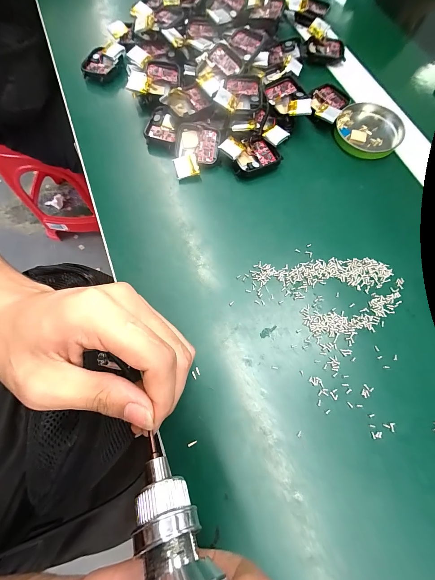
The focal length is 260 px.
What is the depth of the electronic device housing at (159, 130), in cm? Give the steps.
Endpoints: (161, 106), (161, 152)
True size ~ 4.7 cm
Size in pixels = 152 - 106 = 46 px
Depth = focal length * true size / size in pixels = 260 * 4.7 / 46 = 26.6 cm
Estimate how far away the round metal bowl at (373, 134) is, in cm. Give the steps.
Endpoints: (332, 131), (405, 131)
True size ~ 7.4 cm
Size in pixels = 405 - 332 = 73 px
Depth = focal length * true size / size in pixels = 260 * 7.4 / 73 = 26.4 cm
